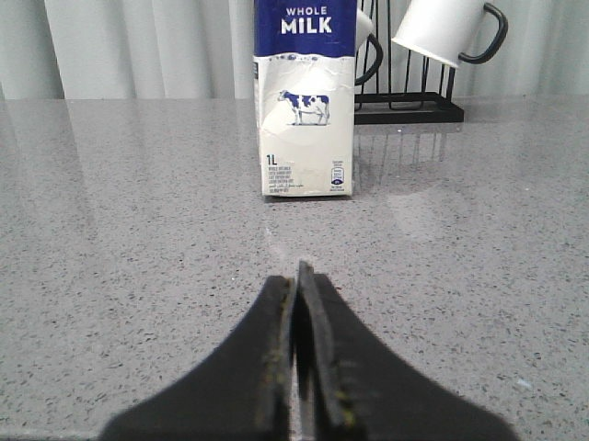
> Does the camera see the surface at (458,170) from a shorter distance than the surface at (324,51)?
No.
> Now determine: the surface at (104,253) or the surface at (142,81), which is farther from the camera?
The surface at (142,81).
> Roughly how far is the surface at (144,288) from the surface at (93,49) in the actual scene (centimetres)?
59.9 centimeters.
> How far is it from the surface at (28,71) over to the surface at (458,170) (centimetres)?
70.3 centimeters.
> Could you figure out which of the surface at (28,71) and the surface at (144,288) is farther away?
The surface at (28,71).
